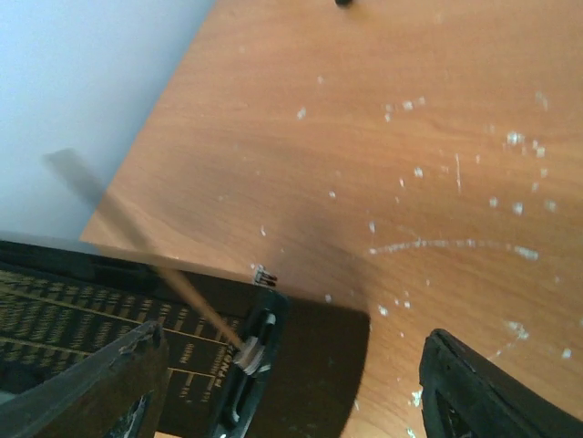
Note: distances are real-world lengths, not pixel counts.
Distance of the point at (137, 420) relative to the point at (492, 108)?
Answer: Roughly 23.6 cm.
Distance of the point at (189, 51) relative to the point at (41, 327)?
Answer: Roughly 62.4 cm.
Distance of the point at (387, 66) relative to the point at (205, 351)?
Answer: Roughly 25.4 cm.
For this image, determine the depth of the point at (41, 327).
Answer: Roughly 14.4 cm.
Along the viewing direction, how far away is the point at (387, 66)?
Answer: Roughly 29.0 cm.
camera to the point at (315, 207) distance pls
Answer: Roughly 28.0 cm.
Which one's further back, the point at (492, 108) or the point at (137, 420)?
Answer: The point at (492, 108).
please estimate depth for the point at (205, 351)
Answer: Roughly 16.6 cm.
